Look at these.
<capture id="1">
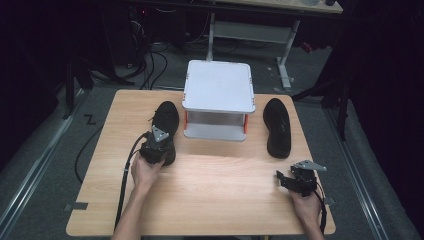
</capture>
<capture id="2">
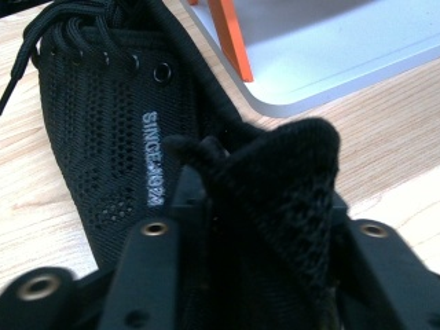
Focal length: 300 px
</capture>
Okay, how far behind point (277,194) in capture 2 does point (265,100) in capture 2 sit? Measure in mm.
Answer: 128mm
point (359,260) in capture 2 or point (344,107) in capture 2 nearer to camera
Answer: point (359,260) in capture 2
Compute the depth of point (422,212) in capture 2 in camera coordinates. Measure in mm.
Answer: 155mm
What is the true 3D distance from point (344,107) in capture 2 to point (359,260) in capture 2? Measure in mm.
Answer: 152mm
